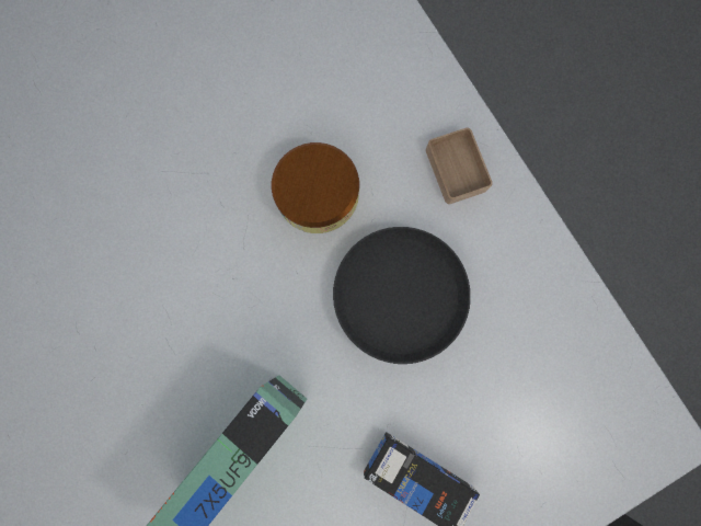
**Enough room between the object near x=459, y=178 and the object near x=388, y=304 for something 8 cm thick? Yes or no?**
no

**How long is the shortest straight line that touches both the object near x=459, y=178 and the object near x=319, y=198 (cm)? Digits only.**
8

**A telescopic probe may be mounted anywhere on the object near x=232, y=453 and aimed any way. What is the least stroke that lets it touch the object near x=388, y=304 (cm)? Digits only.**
7

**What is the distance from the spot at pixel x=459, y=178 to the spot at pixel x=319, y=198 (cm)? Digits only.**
15

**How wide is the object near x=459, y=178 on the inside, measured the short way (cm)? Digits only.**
4

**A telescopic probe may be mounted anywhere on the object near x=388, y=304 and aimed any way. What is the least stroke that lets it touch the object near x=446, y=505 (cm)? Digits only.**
6

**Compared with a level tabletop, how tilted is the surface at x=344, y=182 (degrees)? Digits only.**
0

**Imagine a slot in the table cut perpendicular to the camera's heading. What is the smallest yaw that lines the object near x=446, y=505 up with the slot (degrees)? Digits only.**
31

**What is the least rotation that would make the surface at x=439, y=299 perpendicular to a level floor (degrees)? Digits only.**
90

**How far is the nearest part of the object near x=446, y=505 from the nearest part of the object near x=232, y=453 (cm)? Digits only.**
8

